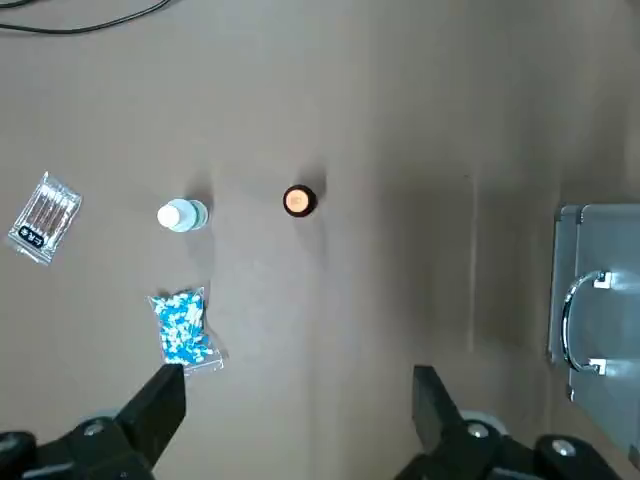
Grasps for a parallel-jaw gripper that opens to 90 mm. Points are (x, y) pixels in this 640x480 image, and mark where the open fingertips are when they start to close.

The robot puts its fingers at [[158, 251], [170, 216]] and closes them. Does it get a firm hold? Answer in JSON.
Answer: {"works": false, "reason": "finger_hits_object"}

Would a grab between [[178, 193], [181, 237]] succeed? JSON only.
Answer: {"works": true}

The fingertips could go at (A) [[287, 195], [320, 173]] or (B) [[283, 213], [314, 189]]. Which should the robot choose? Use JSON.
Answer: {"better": "B", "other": "finger_hits_object"}

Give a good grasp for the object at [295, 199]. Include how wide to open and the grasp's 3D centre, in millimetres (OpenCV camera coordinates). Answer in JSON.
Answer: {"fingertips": [[278, 201], [317, 202]], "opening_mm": 55, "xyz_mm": [-33, -60, 539]}

